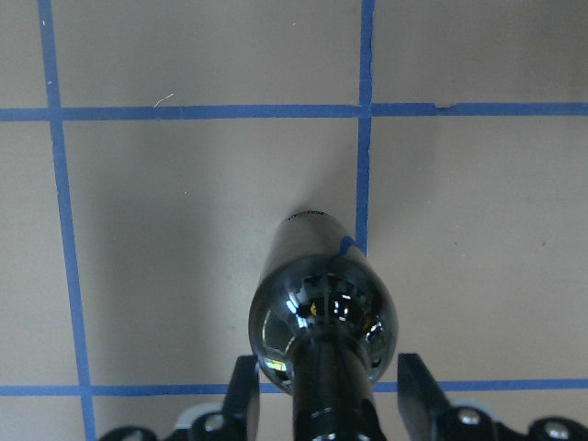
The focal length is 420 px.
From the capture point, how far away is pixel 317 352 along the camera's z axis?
0.16 metres

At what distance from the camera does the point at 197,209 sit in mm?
345

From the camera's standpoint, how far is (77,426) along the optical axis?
1.259 ft

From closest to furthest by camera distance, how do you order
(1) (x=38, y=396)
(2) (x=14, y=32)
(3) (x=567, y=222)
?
(2) (x=14, y=32)
(3) (x=567, y=222)
(1) (x=38, y=396)

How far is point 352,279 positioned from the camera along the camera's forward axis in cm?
19.2

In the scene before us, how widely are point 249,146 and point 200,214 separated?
6.8cm

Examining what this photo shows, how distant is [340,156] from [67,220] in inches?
8.97

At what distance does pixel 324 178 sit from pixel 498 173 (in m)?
0.14

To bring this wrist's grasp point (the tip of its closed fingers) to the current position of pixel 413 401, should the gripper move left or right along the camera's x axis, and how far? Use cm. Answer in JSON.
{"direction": "right", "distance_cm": 2.2}

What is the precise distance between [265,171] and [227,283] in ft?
0.33

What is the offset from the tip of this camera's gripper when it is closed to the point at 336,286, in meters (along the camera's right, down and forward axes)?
(0.006, -0.030, 0.028)

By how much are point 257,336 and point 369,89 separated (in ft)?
0.71

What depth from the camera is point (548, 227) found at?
351 mm

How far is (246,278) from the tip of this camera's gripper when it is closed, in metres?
0.21

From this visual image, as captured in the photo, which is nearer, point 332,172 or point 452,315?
point 332,172

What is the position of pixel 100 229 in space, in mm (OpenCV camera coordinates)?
(-163, 9, 348)

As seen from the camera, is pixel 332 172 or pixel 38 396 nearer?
pixel 332 172

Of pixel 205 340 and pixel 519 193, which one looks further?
pixel 205 340

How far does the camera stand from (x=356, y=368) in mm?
151

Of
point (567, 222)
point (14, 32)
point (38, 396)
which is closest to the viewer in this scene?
point (14, 32)

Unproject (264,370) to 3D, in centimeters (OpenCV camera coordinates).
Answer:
(-1.6, 7.0, 19.5)

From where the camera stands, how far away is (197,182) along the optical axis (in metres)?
0.34

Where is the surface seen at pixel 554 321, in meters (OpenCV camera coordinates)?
(0.222, 0.090, 0.367)

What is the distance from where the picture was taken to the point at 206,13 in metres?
0.32

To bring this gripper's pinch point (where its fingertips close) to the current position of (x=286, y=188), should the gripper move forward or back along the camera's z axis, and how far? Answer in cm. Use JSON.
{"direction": "forward", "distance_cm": 18.3}

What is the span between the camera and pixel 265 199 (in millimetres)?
344

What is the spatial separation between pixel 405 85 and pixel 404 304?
180 mm
